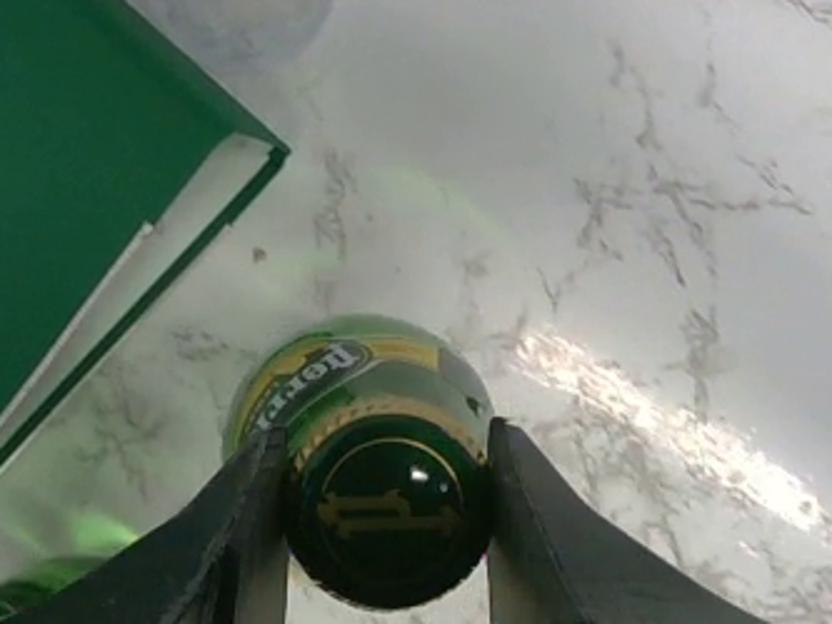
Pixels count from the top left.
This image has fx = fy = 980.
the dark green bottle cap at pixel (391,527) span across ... 2.5 centimetres
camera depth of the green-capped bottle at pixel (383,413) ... 12.8 centimetres
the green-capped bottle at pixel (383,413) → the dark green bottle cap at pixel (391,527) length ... 1.5 centimetres
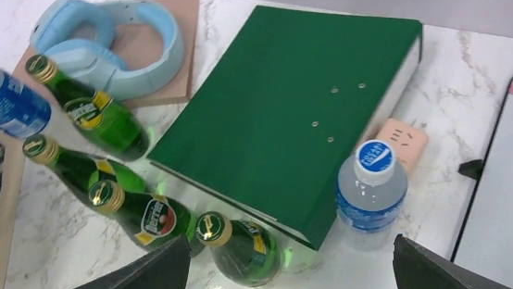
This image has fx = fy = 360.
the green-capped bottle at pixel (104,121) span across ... 4.8 centimetres
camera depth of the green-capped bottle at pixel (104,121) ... 45.3 centimetres
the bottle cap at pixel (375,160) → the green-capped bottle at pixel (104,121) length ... 35.9 centimetres
